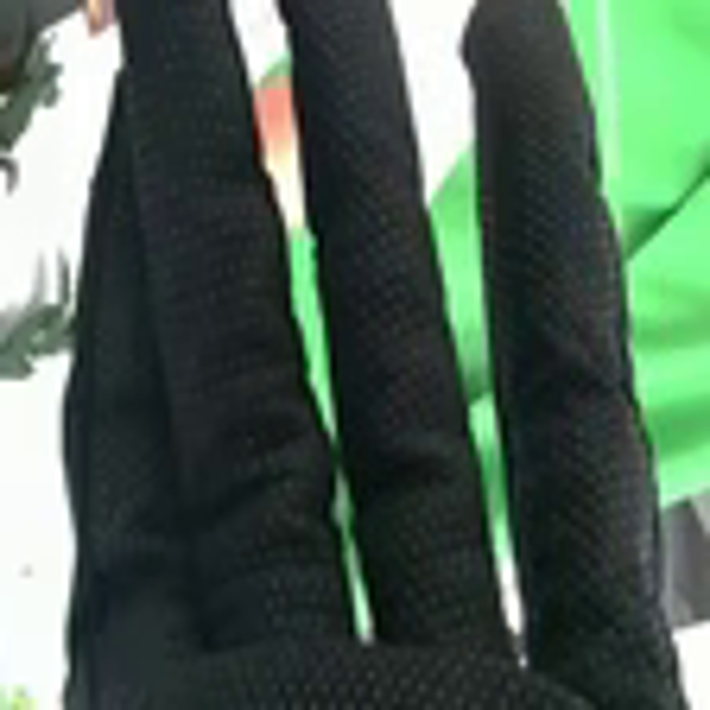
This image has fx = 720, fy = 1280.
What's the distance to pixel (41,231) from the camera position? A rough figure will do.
0.3 m
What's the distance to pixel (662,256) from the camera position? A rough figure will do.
1.2 m
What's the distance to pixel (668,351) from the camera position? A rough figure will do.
1.3 m
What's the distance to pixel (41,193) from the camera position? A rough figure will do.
0.3 m
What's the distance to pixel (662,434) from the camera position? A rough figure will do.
1.3 m
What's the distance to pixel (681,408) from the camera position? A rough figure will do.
1.3 m
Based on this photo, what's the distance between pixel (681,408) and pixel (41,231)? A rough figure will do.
1.3 m
